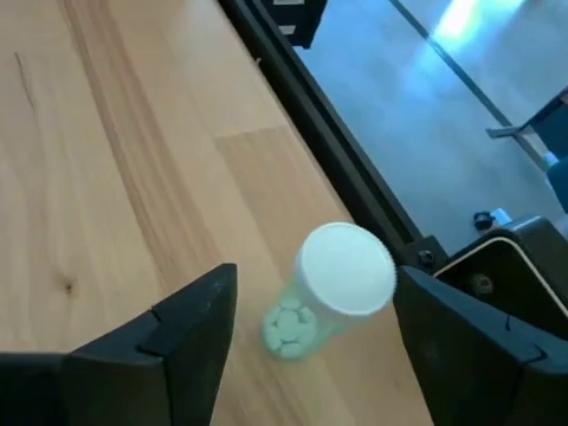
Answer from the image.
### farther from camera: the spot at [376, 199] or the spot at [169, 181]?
The spot at [376, 199]

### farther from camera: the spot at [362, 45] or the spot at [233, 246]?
The spot at [362, 45]

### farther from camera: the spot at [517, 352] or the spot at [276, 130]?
The spot at [276, 130]

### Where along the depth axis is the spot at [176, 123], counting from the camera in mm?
193 mm

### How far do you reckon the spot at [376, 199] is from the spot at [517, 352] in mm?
142 mm

